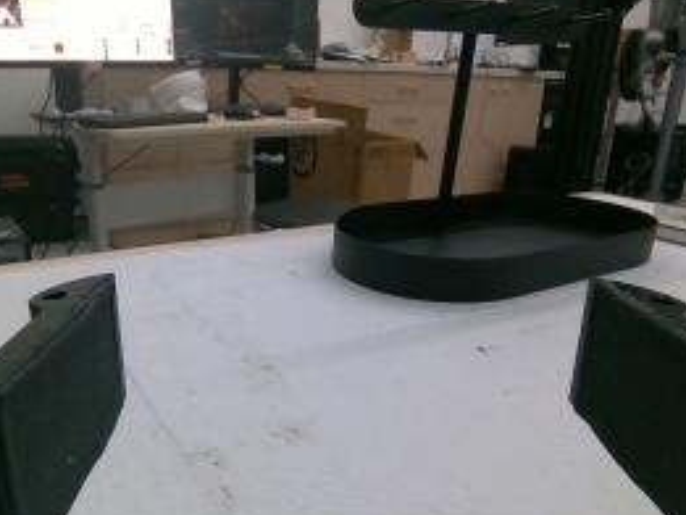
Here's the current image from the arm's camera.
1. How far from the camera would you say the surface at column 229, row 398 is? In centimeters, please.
26.4cm, roughly.
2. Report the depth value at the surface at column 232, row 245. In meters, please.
Its depth is about 0.531m.
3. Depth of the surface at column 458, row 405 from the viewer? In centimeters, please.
Estimated at 27.3cm.
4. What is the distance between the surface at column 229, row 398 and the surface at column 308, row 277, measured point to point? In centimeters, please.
Around 19.6cm.
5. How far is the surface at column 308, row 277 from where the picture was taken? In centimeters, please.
It's 45.1cm away.
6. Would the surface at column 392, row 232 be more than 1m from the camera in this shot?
No.
